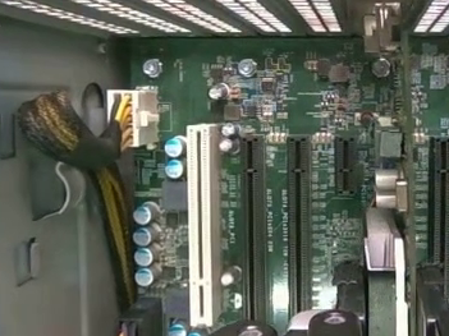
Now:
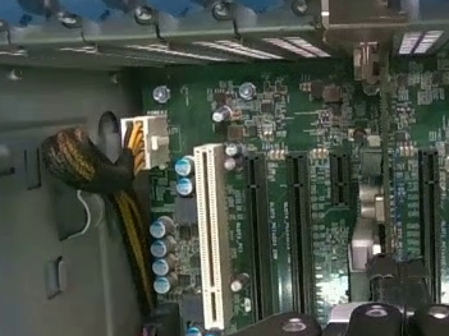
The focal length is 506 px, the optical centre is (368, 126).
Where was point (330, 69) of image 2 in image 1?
[338, 47]
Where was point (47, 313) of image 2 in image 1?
[16, 301]
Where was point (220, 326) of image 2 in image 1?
[208, 323]
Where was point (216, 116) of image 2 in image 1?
[213, 93]
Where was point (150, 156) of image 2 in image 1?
[138, 132]
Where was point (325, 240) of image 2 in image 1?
[325, 232]
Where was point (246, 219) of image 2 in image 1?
[240, 206]
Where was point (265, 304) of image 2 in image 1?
[258, 301]
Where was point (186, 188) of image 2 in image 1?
[175, 171]
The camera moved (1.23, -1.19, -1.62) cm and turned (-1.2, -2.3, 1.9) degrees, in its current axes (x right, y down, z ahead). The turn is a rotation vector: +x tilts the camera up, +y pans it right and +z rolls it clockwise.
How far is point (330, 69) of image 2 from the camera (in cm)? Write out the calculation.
Same point in image 1: (338, 47)
Lens distortion: small
Corrected for the turn = (338, 47) rotated by (1.2, 2.3, -1.9) degrees = (355, 37)
Disparity in y = 37 - 69 = -32 px
Pixels from centre = 37 - 126 = -89 px
Depth = (focal length × move down - pixels from centre × move ahead) / disparity = (506 × (-1.19) - (-89) × (-1.62)) / (-32) = (-602.14 - 144.18) / (-32) = -746.32 / (-32) = 23.3 cm
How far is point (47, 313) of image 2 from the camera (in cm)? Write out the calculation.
Same point in image 1: (16, 301)
Lens distortion: too large to triangulate
Depth by eye ≈ 18.3 cm
